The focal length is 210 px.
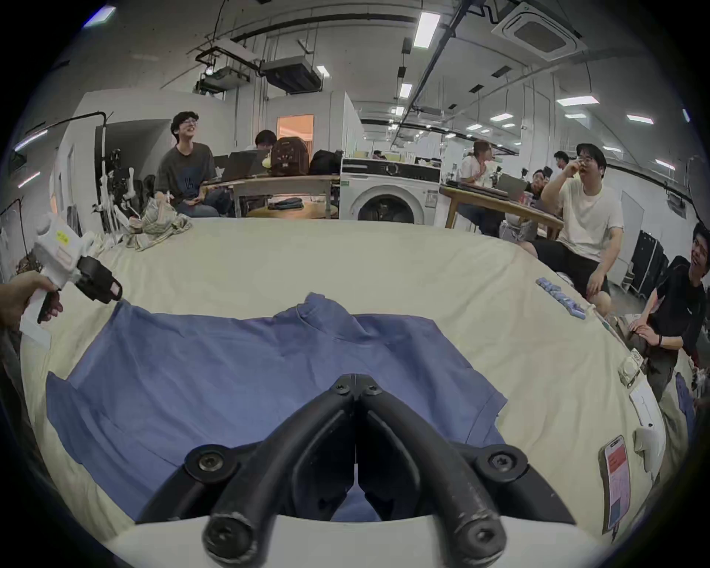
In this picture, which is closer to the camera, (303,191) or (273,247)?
(273,247)

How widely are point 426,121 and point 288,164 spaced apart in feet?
23.967

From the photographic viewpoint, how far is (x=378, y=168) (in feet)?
3.484

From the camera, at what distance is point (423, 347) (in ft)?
0.842

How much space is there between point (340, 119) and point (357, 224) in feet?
18.832

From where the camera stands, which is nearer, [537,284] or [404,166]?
[537,284]

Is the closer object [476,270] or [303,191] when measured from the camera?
[476,270]

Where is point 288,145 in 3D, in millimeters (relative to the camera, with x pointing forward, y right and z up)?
(1029, -393, 822)

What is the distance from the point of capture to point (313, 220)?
2.774ft

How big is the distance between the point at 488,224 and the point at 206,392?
233.3 centimetres

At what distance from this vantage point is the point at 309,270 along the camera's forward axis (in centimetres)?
43.4

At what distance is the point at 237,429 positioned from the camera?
15.2 centimetres

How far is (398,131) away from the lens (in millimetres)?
5868

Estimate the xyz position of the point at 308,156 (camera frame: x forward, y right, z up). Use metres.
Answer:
(1.127, -0.285, 0.785)

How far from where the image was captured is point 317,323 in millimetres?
286

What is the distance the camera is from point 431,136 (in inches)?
229.35

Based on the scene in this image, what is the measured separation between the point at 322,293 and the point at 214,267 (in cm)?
28.8

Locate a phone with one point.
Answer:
(617, 481)
